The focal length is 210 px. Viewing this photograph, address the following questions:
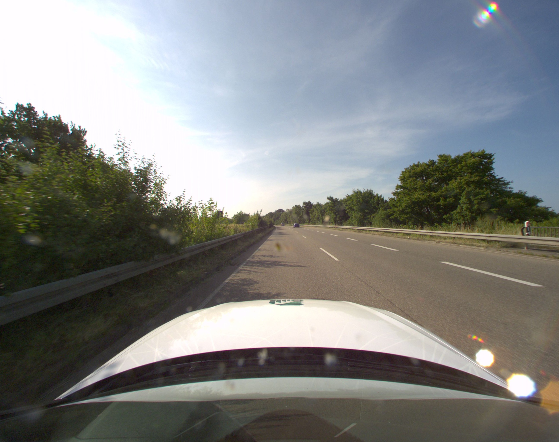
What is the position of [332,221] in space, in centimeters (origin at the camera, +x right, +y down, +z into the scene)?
(1173, 48, 4961)

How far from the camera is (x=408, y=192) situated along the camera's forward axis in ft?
87.3

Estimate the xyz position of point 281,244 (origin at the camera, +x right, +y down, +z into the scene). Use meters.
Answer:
(-0.13, 1.76, 15.02)

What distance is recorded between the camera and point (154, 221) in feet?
14.9

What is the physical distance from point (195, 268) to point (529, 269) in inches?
399

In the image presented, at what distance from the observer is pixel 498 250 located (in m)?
9.90

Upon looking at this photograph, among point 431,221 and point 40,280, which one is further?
point 431,221

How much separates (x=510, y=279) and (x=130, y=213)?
883cm

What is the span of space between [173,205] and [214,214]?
4.56m

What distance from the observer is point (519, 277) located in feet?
18.5

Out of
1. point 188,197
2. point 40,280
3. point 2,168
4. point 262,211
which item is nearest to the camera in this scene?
point 40,280

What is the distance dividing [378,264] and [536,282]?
3647mm

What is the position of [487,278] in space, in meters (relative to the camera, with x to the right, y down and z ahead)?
(5.35, 1.52, 5.47)

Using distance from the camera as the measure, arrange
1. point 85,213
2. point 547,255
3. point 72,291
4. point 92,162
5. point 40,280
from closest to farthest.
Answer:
point 40,280 < point 72,291 < point 85,213 < point 92,162 < point 547,255

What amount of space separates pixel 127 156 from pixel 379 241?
1596 centimetres

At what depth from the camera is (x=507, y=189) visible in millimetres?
24197

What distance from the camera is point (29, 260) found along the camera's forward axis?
2.36m

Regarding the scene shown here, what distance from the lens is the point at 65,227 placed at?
2756 millimetres

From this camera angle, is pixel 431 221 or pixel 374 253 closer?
pixel 374 253

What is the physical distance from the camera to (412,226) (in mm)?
25386

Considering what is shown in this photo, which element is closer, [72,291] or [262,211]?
[72,291]

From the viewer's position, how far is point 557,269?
20.6 ft

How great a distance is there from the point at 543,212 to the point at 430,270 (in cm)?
2266
